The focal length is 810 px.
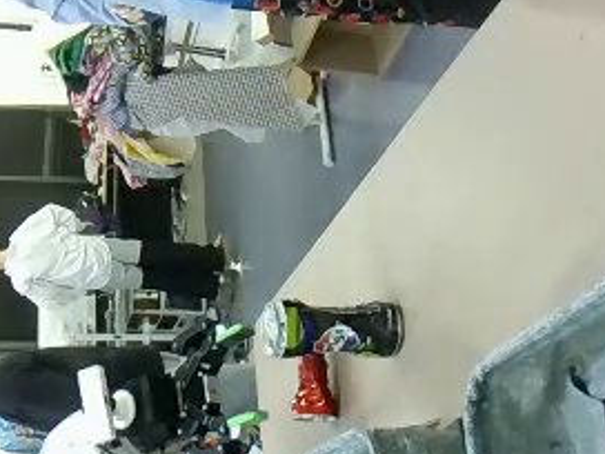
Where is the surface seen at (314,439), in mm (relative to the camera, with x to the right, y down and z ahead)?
(15, 272, 1003)

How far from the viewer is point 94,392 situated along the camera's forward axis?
2.540 feet

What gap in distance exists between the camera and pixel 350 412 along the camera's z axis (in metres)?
0.888

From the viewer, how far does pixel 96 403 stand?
0.772 m

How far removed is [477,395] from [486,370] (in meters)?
0.020

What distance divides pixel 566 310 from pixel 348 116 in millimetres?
2878

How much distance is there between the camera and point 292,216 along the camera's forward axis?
12.789 ft

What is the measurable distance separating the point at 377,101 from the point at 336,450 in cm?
241.8

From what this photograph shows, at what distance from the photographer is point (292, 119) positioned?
2.875m

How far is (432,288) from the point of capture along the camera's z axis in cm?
71.9

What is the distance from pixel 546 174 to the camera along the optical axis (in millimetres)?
561

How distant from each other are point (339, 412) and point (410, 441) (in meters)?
0.357

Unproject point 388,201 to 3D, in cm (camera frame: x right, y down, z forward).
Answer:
(8.8, -2.7, 82.6)

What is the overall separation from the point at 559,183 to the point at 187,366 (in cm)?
44.7

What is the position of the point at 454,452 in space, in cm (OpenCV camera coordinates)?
(11.5, 17.0, 58.1)

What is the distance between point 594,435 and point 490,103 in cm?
28.9

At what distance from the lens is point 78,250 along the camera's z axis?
15.467 ft

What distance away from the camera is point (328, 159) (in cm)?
343.2
